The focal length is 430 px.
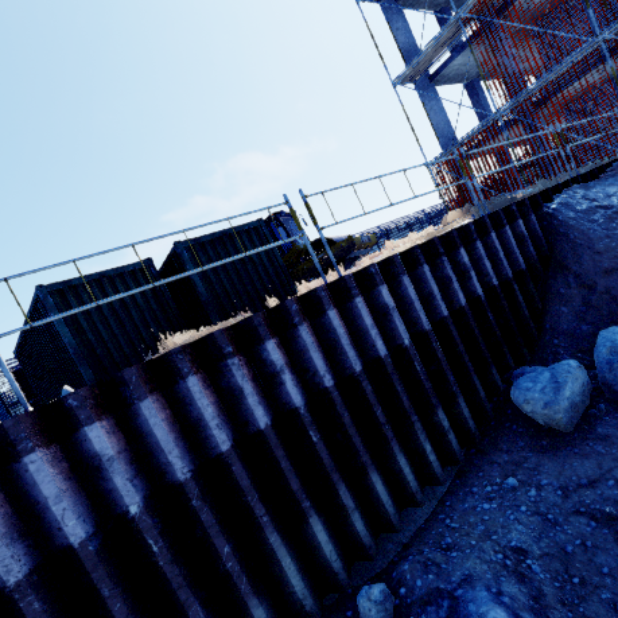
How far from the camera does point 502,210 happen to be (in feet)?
27.4

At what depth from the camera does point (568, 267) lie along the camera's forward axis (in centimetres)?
797

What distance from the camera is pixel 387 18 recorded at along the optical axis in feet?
71.3

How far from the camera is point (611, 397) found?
5750 mm

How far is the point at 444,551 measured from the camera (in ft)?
15.6

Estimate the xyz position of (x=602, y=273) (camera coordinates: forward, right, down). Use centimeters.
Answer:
(759, 546, -63)

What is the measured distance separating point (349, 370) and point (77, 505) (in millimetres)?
3289

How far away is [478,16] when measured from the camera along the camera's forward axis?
16.8 metres

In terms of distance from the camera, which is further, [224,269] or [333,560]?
[224,269]

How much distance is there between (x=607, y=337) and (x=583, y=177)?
592 centimetres

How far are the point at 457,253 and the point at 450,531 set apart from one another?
4413 mm

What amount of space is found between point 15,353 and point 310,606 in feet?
42.3

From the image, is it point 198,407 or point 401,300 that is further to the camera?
point 401,300

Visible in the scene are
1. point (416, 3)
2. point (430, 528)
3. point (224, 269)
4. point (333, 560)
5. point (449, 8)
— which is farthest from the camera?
point (449, 8)

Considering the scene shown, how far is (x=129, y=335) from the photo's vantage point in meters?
10.1

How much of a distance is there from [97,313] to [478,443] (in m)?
8.27

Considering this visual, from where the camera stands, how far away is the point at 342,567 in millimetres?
4892

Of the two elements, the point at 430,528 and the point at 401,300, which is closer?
the point at 430,528

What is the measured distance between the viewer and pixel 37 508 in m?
3.88

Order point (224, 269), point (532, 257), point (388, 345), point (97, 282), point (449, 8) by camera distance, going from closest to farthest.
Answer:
point (388, 345) < point (532, 257) < point (97, 282) < point (224, 269) < point (449, 8)

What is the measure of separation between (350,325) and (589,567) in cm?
391

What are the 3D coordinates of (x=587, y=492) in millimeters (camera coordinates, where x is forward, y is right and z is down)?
(4692, 3354, 2207)

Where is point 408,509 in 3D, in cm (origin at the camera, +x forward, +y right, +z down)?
(563, 139, 280)
